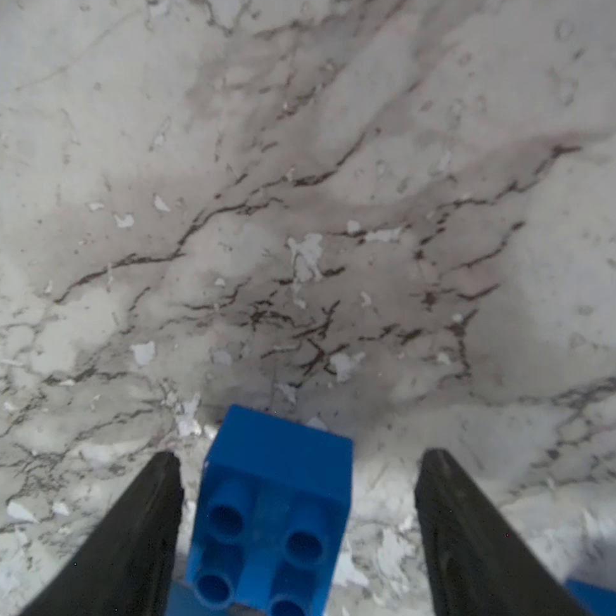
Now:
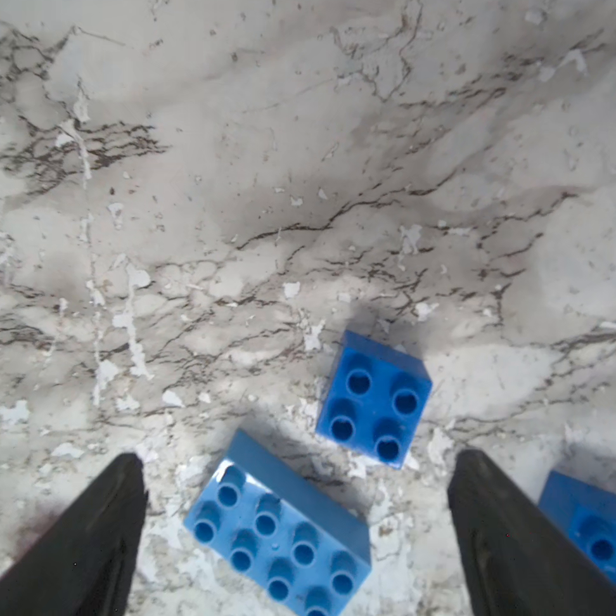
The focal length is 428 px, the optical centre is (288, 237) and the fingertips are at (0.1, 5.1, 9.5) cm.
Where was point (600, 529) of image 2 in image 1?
out of view
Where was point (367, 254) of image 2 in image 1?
[244, 289]
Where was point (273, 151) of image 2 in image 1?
[74, 145]
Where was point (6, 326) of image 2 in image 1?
out of view
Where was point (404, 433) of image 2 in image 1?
[316, 581]
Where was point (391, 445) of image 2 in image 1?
[292, 607]
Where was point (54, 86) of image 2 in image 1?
out of view
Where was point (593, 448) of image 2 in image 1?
out of view
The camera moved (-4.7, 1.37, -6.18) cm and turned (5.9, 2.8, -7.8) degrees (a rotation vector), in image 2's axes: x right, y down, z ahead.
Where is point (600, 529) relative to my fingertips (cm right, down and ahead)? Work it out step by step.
Same point in image 1: out of view, so can't triangulate
Depth by eye ≈ 13.6 cm
Right of the camera ≈ 10.0 cm
Down from the camera ≈ 8.7 cm
From the fingertips = (right, down, depth) - fingertips = (10.0, 8.7, 13.6) - (0.1, 5.1, 9.5) = (9.9, 3.6, 4.1) cm
If I closed now, would that point be between the fingertips? no
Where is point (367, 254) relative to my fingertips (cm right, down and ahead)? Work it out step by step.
Same point in image 1: (244, 289)
Lens distortion: small
Without the rotation = (244, 289) rotated by (-5.9, -2.8, 7.8) degrees = (212, 327)
Shift in x = 212 - 367 = -155 px
Pixels from centre = 212 - 288 = -76 px
Depth = (focal length × move right - pixels from centre × move ahead) / shift = (428 × (-4.7) - (-76) × (-6.18)) / (-155) = (-2011.6 - 469.68) / (-155) = -2481.28 / (-155) = 16.0 cm
Right of the camera = (x - centre x) × depth / focal length = (367 - 288) × 16.0 / 428 = 3.0 cm
Down from the camera = (y - centre y) × depth / focal length = (254 - 237) × 16.0 / 428 = 0.6 cm
From the fingertips = (right, down, depth) - fingertips = (3.0, 0.6, 16.0) - (0.1, 5.1, 9.5) = (2.9, -4.5, 6.5) cm
If I closed now, would that point be between the fingertips? no
